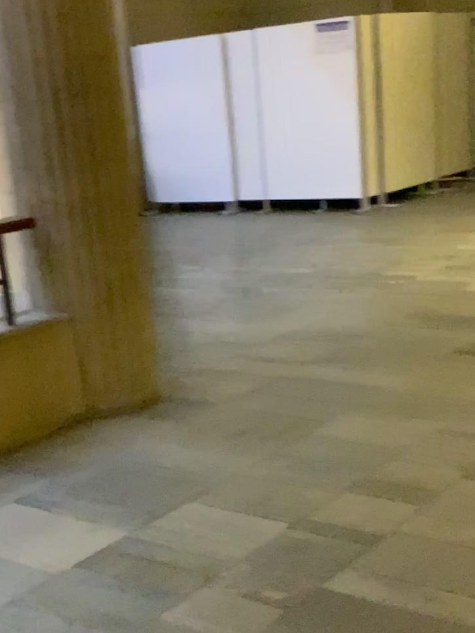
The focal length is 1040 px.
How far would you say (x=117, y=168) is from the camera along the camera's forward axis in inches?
182

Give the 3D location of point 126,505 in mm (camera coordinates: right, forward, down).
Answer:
(-392, 3659, 672)

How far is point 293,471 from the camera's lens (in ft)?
12.6

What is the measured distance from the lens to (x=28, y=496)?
3.83m

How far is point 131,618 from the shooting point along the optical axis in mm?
2842

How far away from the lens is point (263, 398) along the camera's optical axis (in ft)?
15.4

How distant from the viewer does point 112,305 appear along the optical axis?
4.69 metres

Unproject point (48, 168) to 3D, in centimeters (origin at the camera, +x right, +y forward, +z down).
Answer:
(-81, 447, -63)

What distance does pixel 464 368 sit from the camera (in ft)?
16.0

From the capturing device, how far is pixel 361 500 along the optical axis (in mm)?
3517

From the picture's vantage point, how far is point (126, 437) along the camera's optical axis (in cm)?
437
